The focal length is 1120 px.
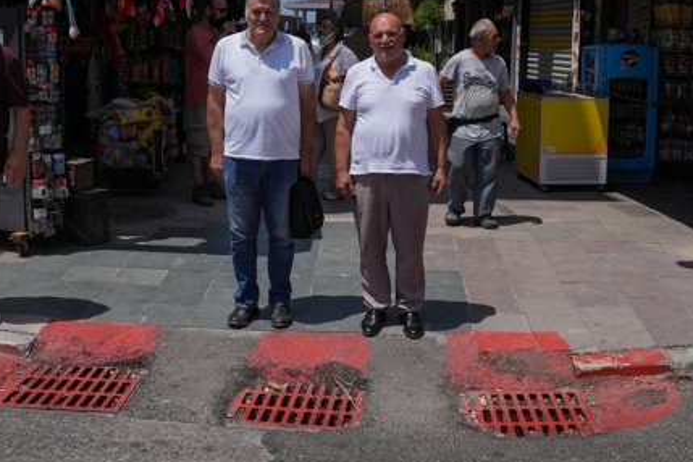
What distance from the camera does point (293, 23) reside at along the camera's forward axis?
94.2 ft

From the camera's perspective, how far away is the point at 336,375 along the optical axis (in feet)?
19.8

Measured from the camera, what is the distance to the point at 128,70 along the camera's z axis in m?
12.5

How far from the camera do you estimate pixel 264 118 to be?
6372 millimetres

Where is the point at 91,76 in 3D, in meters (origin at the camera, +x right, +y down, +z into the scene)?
(-2.95, -1.78, 12.87)

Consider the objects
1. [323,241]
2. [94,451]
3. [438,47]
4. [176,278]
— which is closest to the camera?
[94,451]

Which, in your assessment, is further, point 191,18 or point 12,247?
point 191,18

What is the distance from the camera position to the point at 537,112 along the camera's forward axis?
12.0 m

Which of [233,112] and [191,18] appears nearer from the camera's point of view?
[233,112]

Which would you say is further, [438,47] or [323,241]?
[438,47]

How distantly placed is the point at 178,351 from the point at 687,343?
2.89 m

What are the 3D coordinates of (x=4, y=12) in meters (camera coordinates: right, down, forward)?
(-2.41, -1.54, 7.83)

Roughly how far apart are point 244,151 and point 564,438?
246 cm

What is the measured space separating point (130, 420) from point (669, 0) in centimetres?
969

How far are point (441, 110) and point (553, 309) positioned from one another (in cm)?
157

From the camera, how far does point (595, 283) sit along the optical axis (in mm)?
7810

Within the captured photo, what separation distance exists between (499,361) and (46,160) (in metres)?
3.79

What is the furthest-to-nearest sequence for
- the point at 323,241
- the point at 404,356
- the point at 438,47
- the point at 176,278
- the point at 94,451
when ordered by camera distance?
1. the point at 438,47
2. the point at 323,241
3. the point at 176,278
4. the point at 404,356
5. the point at 94,451

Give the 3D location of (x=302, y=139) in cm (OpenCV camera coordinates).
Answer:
(-26, -53, 654)

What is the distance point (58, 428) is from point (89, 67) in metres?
8.32

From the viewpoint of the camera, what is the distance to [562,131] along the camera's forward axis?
39.3 feet

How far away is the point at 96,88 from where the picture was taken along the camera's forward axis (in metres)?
13.0

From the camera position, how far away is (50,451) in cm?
486
